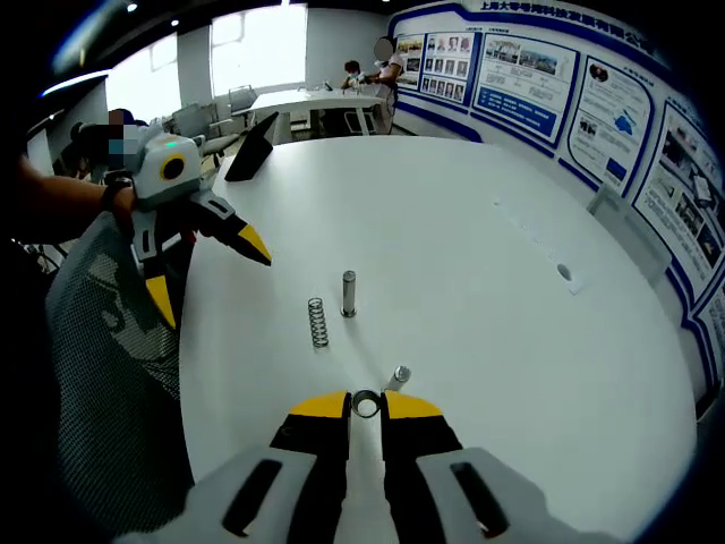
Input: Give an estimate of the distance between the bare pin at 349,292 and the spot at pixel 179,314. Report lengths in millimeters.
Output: approx. 233 millimeters
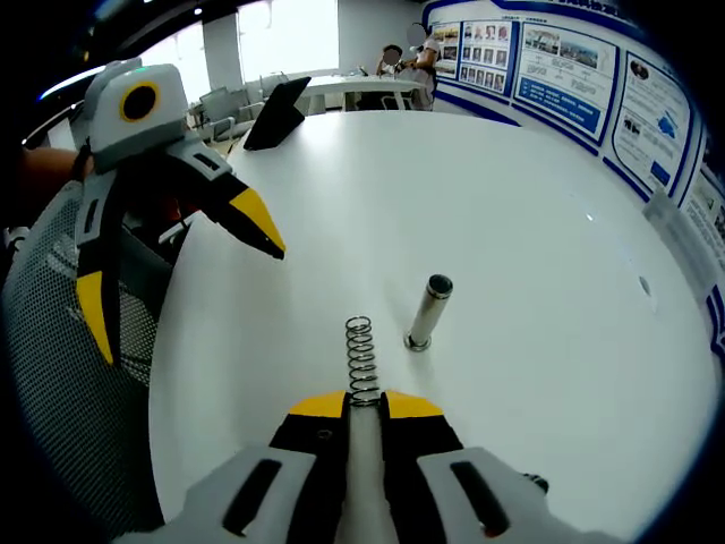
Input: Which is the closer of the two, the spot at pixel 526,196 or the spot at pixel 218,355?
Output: the spot at pixel 218,355
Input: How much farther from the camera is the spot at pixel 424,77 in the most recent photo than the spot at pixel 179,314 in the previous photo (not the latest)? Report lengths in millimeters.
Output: 1359 millimeters
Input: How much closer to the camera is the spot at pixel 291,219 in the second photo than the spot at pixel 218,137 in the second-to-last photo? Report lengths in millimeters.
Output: 2683 millimeters
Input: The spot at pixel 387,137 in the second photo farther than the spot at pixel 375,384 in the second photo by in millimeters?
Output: approx. 250 millimeters
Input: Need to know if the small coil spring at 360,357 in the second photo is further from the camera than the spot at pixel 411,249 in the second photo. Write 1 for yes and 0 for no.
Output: 0
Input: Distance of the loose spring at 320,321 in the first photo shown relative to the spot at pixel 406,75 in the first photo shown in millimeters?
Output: approx. 4295 millimeters
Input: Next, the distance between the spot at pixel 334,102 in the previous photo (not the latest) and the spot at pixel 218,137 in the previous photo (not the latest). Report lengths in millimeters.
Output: approx. 2705 millimeters
